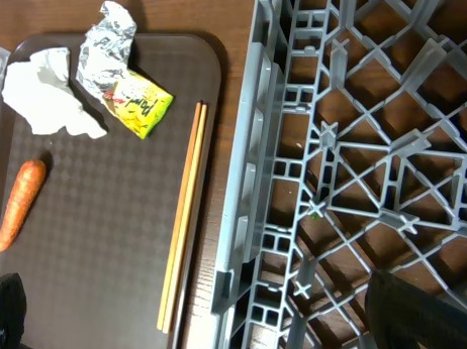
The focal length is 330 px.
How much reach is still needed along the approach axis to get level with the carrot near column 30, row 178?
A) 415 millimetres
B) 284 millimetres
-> B
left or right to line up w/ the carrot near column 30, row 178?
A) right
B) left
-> B
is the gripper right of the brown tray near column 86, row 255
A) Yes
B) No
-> A
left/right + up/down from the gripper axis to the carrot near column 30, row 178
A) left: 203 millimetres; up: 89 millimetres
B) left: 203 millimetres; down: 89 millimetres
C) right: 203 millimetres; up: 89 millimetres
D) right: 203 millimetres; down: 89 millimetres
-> B
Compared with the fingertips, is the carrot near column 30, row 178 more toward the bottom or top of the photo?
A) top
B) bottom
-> A
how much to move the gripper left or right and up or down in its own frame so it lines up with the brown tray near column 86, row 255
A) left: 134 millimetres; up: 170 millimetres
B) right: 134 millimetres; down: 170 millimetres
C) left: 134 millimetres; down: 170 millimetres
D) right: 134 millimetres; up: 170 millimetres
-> C
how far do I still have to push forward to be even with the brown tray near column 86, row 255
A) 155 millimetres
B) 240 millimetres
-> B
